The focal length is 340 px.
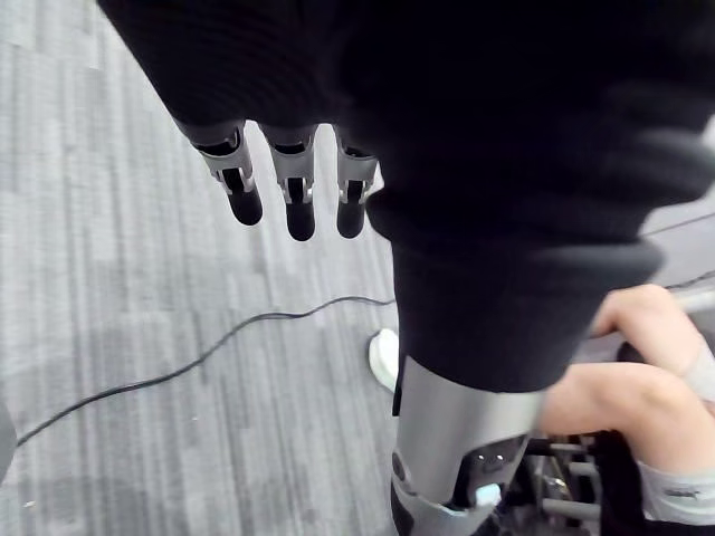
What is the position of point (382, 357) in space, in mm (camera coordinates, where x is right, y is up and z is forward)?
(46, -212, 913)

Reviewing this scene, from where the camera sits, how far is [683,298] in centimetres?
97.1

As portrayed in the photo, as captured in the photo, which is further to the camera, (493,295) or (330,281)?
(330,281)

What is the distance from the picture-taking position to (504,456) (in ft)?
0.452

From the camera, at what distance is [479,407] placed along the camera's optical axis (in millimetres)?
120

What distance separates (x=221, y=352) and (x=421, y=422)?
635 millimetres

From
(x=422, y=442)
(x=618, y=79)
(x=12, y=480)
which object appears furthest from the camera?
(x=12, y=480)

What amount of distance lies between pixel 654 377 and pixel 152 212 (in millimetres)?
959

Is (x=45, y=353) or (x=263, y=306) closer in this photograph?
(x=45, y=353)

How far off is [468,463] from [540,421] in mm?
640

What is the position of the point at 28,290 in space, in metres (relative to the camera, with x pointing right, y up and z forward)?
(-0.509, -0.017, 0.509)

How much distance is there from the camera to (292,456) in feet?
2.383

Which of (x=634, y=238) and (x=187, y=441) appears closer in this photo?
(x=634, y=238)

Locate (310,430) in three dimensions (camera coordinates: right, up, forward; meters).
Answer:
(-0.126, -0.344, 0.770)

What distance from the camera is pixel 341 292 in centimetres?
93.6

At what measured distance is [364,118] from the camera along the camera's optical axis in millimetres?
59

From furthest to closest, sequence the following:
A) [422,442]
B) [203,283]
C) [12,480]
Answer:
[203,283] > [12,480] > [422,442]

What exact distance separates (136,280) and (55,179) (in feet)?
0.685

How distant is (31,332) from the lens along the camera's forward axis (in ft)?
1.641

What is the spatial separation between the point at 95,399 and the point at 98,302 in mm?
156

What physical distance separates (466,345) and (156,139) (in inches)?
32.74

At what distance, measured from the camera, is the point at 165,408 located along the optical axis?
1.955ft

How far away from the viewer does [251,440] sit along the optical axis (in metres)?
0.680
